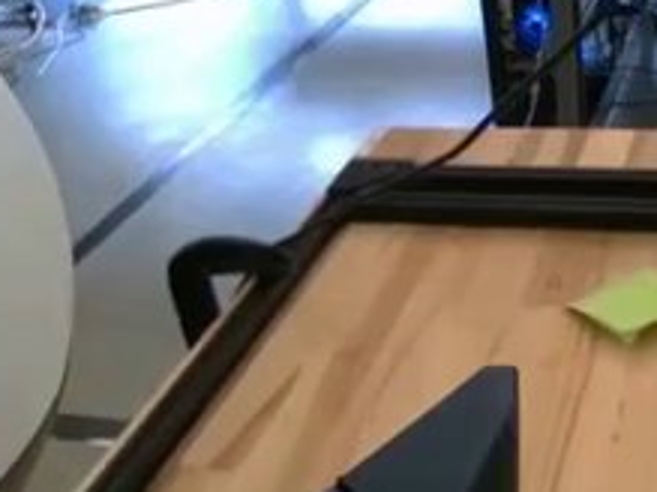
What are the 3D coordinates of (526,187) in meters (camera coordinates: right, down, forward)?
(0.171, -0.051, 0.826)

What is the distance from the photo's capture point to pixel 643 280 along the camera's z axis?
685 millimetres

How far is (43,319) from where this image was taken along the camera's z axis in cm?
26.6

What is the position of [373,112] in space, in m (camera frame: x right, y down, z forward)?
(0.157, -0.434, 3.206)

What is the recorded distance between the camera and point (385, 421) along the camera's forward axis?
2.045ft

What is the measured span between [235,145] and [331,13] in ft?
3.970

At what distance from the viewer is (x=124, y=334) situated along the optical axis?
2.350 meters

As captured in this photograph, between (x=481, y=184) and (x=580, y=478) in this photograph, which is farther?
(x=481, y=184)

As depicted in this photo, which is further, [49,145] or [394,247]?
[49,145]

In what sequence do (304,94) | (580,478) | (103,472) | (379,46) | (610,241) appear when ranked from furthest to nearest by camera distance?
(379,46)
(304,94)
(610,241)
(103,472)
(580,478)

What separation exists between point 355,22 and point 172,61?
73.0cm

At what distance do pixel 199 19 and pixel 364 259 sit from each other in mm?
3780

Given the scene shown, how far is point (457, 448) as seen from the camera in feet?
0.269

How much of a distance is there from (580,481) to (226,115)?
2.959 m

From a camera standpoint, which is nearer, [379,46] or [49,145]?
[49,145]

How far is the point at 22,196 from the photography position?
26.0cm

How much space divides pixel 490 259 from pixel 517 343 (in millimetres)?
115

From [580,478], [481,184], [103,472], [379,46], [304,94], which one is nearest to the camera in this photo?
[580,478]

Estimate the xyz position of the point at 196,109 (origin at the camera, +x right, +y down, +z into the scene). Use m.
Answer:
(-0.429, -0.469, 3.509)

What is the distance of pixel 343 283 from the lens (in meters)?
0.777

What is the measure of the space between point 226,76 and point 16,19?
1.241 m

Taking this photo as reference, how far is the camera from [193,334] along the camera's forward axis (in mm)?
812

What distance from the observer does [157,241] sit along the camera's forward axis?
2.721m
